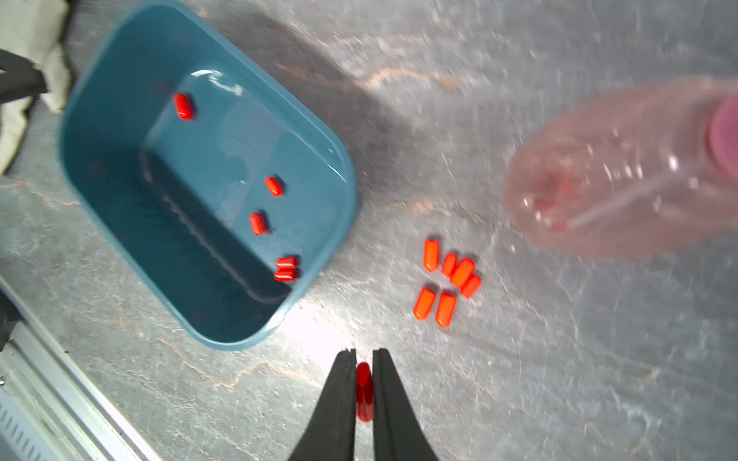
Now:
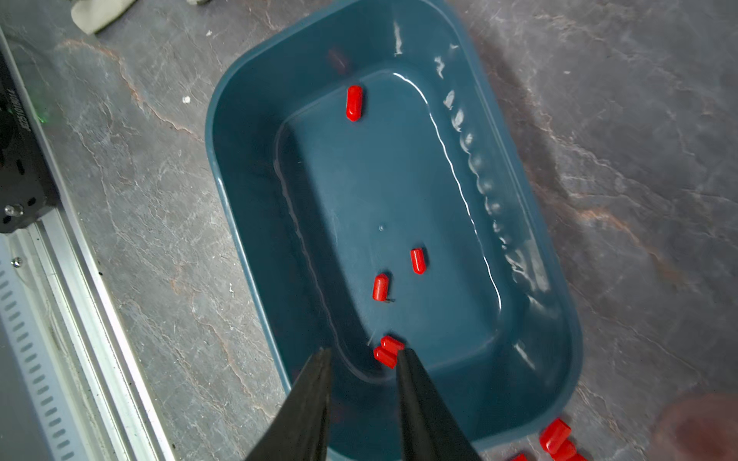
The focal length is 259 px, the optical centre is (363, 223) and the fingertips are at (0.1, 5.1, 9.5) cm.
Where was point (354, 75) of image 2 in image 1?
[175, 88]
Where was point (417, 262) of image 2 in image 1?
[273, 188]
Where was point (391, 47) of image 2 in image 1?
[184, 54]
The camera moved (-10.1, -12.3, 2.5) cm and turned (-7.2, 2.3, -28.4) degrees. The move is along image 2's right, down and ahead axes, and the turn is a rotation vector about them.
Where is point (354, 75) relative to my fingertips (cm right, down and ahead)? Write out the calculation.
In image 1: (175, 88)
Lens distortion: small
Without the rotation = (175, 88) rotated by (7.2, -2.3, 28.4) degrees = (247, -49)
Disparity in y = -49 - 75 = -124 px
Pixels from centre = -49 - 223 = -272 px
Depth = (focal length · move down - pixels from centre · move ahead) / disparity = (259 · (-12.3) - (-272) · 2.5) / (-124) = (-3185.7 - (-680)) / (-124) = -2505.7 / (-124) = 20.2 cm
Right of the camera ≈ -0.7 cm
Down from the camera ≈ -10.8 cm
Offset = (right, down, depth) - fingertips = (-0.7, -10.8, 20.2) - (0.1, 5.1, 9.5) = (-0.8, -15.9, 10.7) cm
Between the fingers? no
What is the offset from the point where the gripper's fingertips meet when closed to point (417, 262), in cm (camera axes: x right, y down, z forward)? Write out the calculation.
In image 1: (273, 188)
Lens distortion: small
Without the rotation = (273, 188) rotated by (7.2, -2.3, 28.4) degrees = (295, 111)
Disparity in y = 111 - 262 = -151 px
Pixels from centre = 111 - 223 = -112 px
Depth = (focal length · move down - pixels from centre · move ahead) / disparity = (259 · (-12.3) - (-112) · 2.5) / (-151) = (-3185.7 - (-280)) / (-151) = -2905.7 / (-151) = 19.2 cm
Right of the camera ≈ 4.0 cm
Down from the camera ≈ 2.7 cm
Offset = (right, down, depth) - fingertips = (4.0, 2.7, 19.2) - (0.1, 5.1, 9.5) = (3.9, -2.4, 9.7) cm
Between the fingers? no
